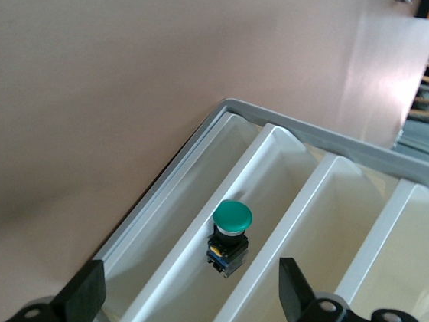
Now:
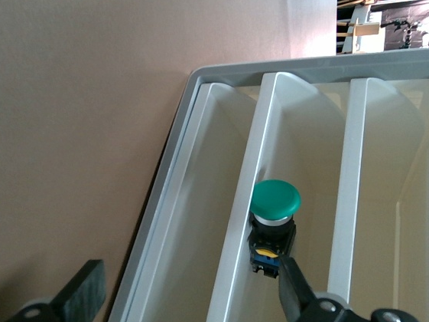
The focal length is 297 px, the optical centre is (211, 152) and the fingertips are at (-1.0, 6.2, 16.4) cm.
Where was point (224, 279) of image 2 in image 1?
[175, 254]
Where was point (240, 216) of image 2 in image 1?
[202, 218]
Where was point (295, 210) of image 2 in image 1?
[244, 229]
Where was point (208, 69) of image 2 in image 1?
[235, 102]
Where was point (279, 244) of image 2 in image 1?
[227, 249]
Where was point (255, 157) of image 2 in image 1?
[232, 181]
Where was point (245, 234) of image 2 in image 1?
[204, 232]
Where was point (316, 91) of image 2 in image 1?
[305, 149]
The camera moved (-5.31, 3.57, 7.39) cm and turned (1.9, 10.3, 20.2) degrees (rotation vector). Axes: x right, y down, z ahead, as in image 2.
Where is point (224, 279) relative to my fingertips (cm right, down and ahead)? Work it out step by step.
Match in image 1: (175, 254)
Lens distortion: small
With the camera's turn undone = (175, 254) rotated by (-1.9, -10.3, -20.2) degrees = (161, 284)
Parallax in x = 161 - 224 = -63 px
Pixels from centre = 161 - 211 = -50 px
Depth = (focal length * move right - pixels from centre * move ahead) / parallax = (297 * (-5.31) - (-50) * 7.39) / (-63) = (-1577.07 - (-369.5)) / (-63) = -1207.57 / (-63) = 19.2 cm
Right of the camera = (x - centre x) * depth / focal length = (224 - 211) * 19.2 / 297 = 0.8 cm
Down from the camera = (y - centre y) * depth / focal length = (279 - 152) * 19.2 / 297 = 8.2 cm
From the fingertips = (right, down, depth) - fingertips = (0.8, 8.2, 19.2) - (-1.0, 6.2, 16.4) = (1.8, 2.0, 2.8) cm
Would closing now pinch that exact spot? no
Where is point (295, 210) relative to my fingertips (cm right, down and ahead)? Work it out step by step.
Match in image 1: (244, 229)
Lens distortion: small
With the camera's turn undone = (244, 229) rotated by (-1.9, -10.3, -20.2) degrees = (218, 232)
Parallax in x = 218 - 295 = -77 px
Pixels from centre = 218 - 211 = 7 px
Depth = (focal length * move right - pixels from centre * move ahead) / parallax = (297 * (-5.31) - 7 * 7.39) / (-77) = (-1577.07 - 51.73) / (-77) = -1628.8 / (-77) = 21.2 cm
Right of the camera = (x - centre x) * depth / focal length = (295 - 211) * 21.2 / 297 = 6.0 cm
Down from the camera = (y - centre y) * depth / focal length = (210 - 152) * 21.2 / 297 = 4.1 cm
From the fingertips = (right, down, depth) - fingertips = (6.0, 4.1, 21.2) - (-1.0, 6.2, 16.4) = (7.0, -2.1, 4.8) cm
Would closing now pinch that exact spot? no
